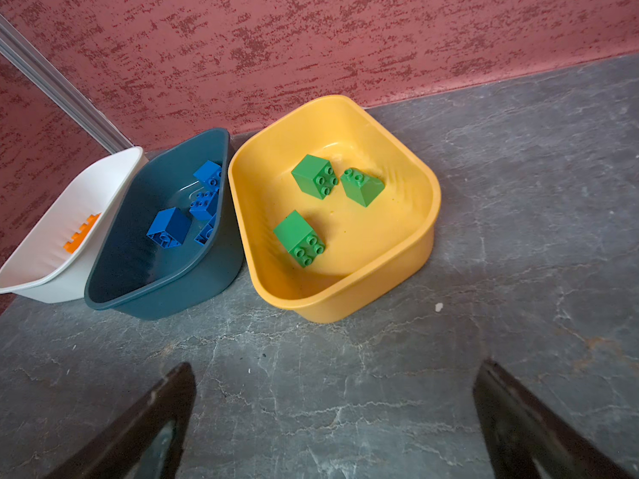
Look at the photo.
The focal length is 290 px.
Query: Edge to edge, how wide is the yellow tub @ (347, 295) in centimetres?
Result: 16.3 cm.
Query: If I'm looking through this camera, how far away is the yellow tub @ (347, 295) in centimetres?
Result: 21.0 cm.
Query: Of the two, the teal tub @ (174, 295) and the white tub @ (55, 286), which is closest to the camera?
Result: The teal tub.
Query: Can you estimate how far the white tub @ (55, 286) is from the yellow tub @ (347, 295) in centimetres?
Result: 39.0 cm.
